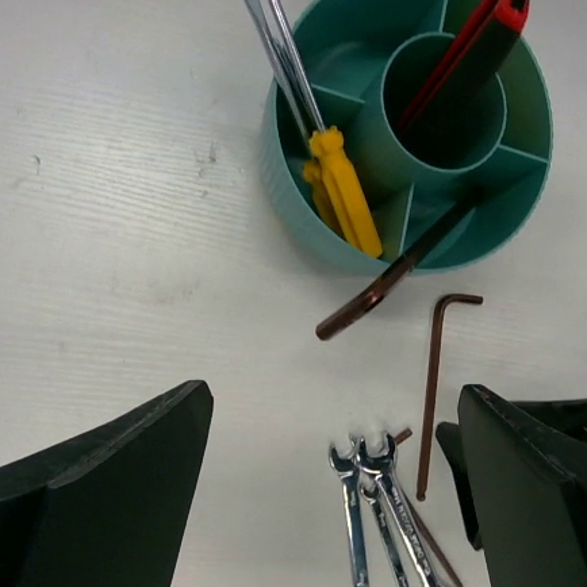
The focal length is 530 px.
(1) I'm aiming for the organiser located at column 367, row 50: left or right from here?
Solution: right
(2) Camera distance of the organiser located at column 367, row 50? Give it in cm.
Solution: 32.0
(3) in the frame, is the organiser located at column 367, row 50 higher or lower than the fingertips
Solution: higher
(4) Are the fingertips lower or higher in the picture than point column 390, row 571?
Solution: higher
